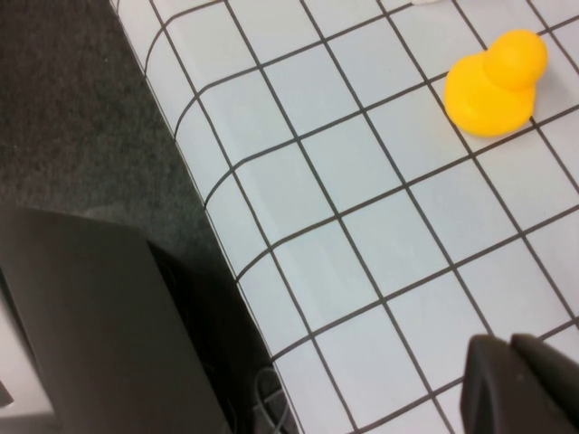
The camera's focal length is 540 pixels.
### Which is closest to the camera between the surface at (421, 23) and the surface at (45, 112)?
surface at (421, 23)

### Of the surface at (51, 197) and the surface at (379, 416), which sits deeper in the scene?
surface at (51, 197)

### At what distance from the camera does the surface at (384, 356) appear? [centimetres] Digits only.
30.0

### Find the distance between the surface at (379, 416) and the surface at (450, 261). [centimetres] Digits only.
9.4

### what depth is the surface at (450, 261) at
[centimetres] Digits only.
31.1

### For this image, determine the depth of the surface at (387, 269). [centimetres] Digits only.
31.0

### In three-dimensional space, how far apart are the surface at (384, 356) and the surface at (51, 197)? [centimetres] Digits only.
63.5

